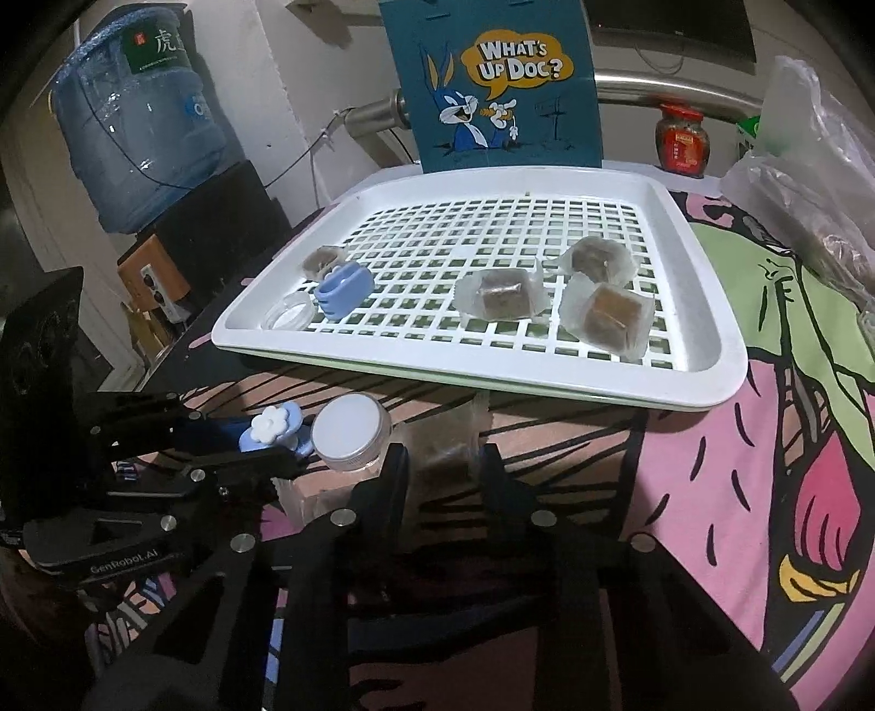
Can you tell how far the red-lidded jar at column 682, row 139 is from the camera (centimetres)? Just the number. 27.5
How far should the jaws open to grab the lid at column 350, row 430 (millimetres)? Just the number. 37
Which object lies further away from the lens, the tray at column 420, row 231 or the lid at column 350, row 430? tray
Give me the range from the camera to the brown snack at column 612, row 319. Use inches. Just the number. 5.2
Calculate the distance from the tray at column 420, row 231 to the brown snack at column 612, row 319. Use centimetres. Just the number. 19.2
